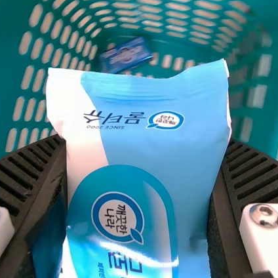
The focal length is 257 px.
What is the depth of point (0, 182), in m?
0.08
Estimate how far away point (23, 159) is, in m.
0.10
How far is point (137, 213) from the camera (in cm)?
9.0
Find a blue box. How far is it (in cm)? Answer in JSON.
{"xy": [126, 55], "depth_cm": 38.1}
